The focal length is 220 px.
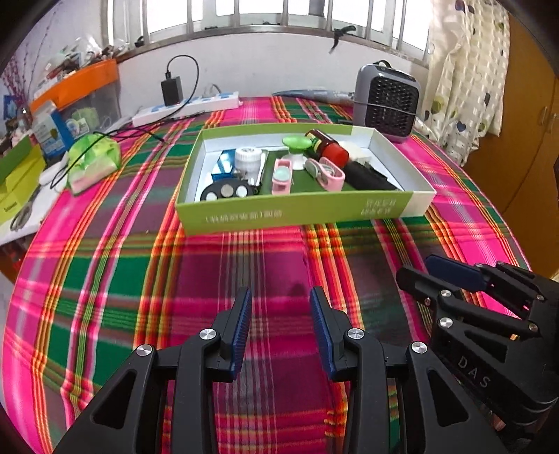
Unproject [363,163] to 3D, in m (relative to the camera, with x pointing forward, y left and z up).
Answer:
(0.235, -0.102, 0.089)

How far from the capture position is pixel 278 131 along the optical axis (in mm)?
251

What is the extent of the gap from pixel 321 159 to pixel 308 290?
15.3 centimetres

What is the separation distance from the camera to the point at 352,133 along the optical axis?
264 mm

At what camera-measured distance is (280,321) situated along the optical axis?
13.0 centimetres

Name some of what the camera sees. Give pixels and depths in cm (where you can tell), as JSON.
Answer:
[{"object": "shallow green-and-white cardboard box", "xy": [297, 210], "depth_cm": 16.5}, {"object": "white round jar", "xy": [247, 159], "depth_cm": 19.5}, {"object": "patterned curtain", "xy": [468, 77]}, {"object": "grey fan heater", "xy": [386, 101], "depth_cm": 26.1}, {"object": "red cap", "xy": [336, 154], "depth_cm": 21.7}, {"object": "green packet", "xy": [93, 162]}]

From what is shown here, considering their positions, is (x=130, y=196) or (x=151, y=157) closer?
(x=130, y=196)

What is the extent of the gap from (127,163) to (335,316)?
33.9 centimetres

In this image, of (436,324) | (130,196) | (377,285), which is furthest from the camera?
(130,196)

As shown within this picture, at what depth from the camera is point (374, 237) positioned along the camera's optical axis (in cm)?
17.7

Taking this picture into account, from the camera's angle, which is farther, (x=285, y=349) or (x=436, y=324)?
(x=285, y=349)

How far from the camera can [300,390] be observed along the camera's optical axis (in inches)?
4.00

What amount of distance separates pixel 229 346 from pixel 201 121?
15.81 inches

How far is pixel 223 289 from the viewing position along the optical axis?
143mm

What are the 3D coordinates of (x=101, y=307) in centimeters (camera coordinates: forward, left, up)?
(12.2, 14.3, -5.7)

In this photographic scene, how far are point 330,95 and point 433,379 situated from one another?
54.5 cm

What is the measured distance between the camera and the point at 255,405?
0.095 m

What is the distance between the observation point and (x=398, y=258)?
16.3cm
